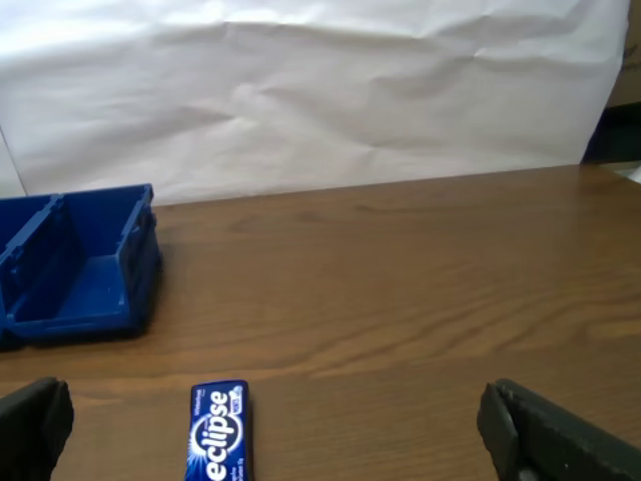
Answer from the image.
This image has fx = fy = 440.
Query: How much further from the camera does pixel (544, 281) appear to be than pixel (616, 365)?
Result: Along the viewing axis, pixel (544, 281) lies beyond pixel (616, 365) by 9.7 cm.
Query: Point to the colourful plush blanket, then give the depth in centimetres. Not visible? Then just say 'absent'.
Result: absent
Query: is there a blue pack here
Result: Yes.
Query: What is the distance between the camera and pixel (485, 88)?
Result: In this image, the depth of pixel (485, 88) is roughly 61.2 cm.
